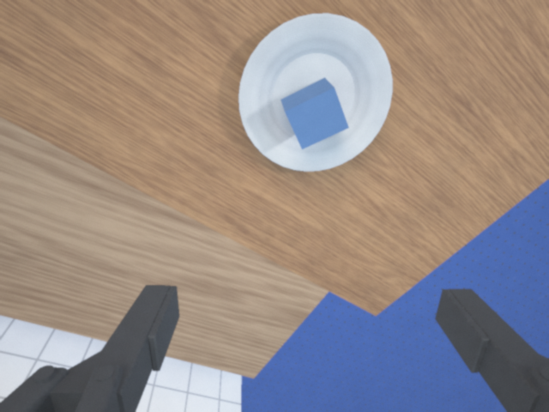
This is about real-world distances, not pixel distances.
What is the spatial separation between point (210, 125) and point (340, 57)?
13.7 cm

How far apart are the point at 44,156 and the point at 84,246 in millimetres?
115

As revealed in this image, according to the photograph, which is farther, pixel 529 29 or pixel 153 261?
pixel 153 261

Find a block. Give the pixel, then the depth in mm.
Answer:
[315, 112], 288 mm

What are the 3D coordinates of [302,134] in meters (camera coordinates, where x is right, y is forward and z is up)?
(0.025, 0.297, 0.063)

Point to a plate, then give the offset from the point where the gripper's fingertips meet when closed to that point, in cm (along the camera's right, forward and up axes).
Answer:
(304, 65), offset (1.3, 17.4, 16.4)

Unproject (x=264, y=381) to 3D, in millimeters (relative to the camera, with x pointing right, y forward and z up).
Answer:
(-63, 2164, -1128)

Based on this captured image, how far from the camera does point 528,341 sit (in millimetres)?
2143

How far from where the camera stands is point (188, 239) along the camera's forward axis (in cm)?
40.3

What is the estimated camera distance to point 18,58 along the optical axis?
0.289m

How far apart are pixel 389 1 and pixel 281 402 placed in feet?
8.339

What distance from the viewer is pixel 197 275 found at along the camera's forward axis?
1.426ft

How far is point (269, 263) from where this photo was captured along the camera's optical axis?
17.04 inches

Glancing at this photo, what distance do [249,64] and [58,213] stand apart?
265 mm

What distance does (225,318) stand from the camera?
18.96 inches

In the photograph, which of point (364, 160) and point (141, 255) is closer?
point (364, 160)

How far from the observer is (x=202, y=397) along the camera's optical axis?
57.0cm

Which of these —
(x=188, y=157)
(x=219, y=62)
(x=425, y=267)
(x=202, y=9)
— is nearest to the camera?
(x=202, y=9)

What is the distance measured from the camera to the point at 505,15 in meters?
0.299
